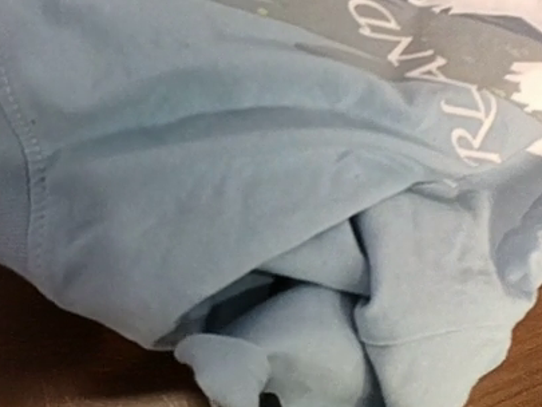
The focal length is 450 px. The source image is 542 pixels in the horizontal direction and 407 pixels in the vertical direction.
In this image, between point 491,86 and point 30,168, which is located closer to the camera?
point 30,168

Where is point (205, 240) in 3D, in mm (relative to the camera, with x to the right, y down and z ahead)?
(-15, 8, 102)

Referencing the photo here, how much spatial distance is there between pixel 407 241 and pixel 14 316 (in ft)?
0.39

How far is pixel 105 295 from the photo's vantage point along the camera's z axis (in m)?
0.10

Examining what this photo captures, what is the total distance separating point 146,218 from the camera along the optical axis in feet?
0.33

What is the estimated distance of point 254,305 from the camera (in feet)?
0.37

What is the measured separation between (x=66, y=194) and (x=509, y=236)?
141 millimetres

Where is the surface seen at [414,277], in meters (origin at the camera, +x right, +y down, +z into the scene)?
(0.038, 0.020, 0.114)

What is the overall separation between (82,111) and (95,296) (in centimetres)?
4.4

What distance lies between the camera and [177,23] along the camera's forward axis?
0.12m

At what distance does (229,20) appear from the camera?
12.2 centimetres

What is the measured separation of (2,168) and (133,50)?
0.147 ft

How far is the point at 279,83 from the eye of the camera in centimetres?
11.3

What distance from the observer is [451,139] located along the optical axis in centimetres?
12.4

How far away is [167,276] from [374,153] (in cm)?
6.1

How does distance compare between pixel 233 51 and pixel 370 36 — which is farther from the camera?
pixel 370 36

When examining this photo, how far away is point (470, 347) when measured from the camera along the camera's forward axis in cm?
11.7

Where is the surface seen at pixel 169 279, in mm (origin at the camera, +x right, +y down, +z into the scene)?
(-23, 17, 99)

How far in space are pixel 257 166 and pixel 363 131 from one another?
31mm

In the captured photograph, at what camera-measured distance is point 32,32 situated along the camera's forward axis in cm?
10.0
